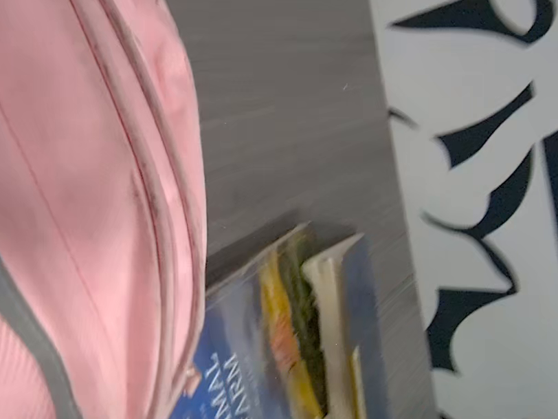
Relative to the camera, point (257, 413) sits at a depth of 346 millimeters.
Between point (274, 56) and point (504, 245), the lens is nearest to point (274, 56).
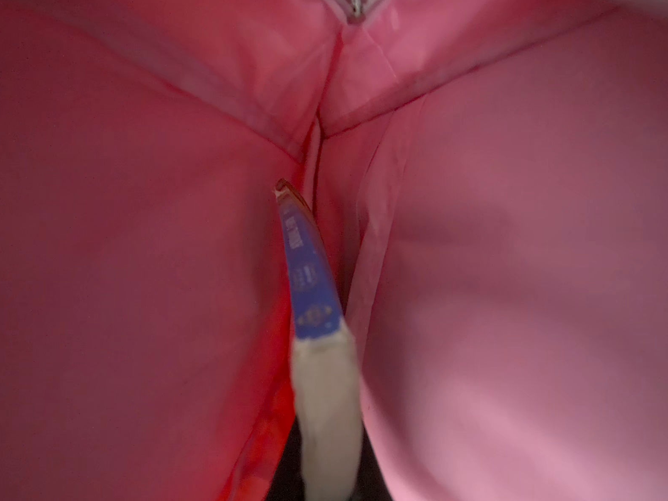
Relative to the camera, point (337, 468) sits at a depth of 62 millimeters.
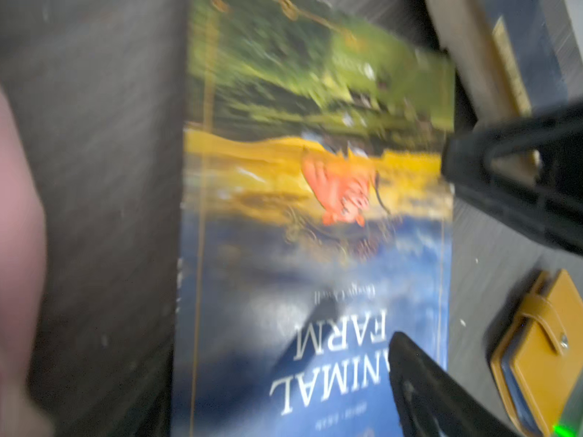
Relative to the camera, point (62, 186) sits at a depth of 79 millimeters.
